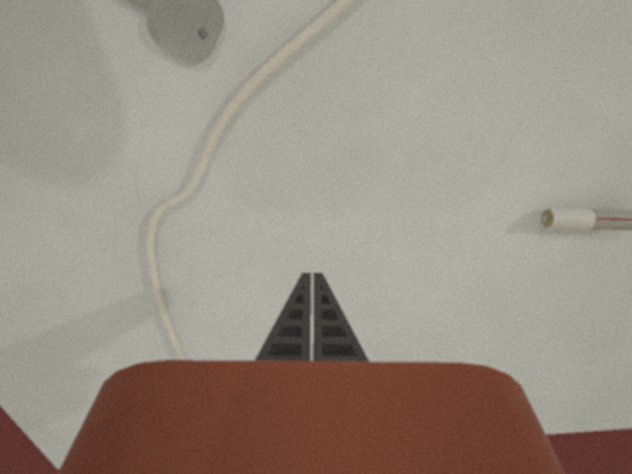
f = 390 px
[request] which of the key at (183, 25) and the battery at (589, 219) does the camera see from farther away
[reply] The battery
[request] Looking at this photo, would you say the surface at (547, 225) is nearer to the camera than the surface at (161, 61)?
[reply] No
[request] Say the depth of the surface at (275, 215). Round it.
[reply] 20 centimeters
